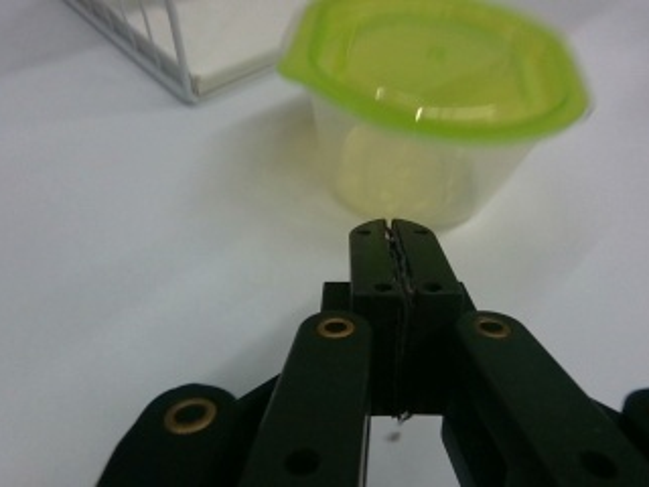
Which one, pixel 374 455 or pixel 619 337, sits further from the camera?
pixel 619 337

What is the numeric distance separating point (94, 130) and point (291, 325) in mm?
140

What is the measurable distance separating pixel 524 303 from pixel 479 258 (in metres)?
0.025

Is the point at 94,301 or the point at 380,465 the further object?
the point at 94,301

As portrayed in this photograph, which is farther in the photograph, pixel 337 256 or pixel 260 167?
pixel 260 167

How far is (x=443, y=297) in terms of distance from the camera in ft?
0.250

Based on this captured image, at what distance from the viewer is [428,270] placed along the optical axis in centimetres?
8.4

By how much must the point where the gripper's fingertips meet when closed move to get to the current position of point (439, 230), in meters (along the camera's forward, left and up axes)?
(0.075, -0.034, 0.013)

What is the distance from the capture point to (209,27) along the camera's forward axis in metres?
0.253

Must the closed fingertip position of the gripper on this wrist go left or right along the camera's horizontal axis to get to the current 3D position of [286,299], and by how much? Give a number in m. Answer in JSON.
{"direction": "left", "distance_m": 0.029}

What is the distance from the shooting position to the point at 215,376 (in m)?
0.144

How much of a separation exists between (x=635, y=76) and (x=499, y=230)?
18.6 centimetres

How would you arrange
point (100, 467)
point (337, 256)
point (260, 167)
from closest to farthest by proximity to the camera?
point (100, 467), point (337, 256), point (260, 167)

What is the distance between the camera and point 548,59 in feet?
0.531

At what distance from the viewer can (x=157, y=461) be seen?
0.168 ft

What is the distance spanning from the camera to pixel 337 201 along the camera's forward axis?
0.194 metres

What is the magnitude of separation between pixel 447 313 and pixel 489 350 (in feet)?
0.039

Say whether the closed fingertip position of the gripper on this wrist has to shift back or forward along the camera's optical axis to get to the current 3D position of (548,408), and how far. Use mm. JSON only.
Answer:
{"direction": "back", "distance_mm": 59}

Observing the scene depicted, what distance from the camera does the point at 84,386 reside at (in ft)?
0.460

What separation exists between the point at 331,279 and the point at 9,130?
0.550 ft

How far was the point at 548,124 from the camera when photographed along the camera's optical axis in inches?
5.42

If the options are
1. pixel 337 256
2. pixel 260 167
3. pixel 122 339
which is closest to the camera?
pixel 122 339

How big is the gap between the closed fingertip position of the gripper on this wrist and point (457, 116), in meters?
0.066

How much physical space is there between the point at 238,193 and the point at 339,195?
0.044 metres

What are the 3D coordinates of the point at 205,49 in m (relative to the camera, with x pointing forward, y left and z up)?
(0.238, 0.063, 0.104)

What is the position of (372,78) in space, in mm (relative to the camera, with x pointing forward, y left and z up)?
(158, -17, 60)

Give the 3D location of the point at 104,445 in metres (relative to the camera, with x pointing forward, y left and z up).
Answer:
(0.130, 0.064, -0.059)
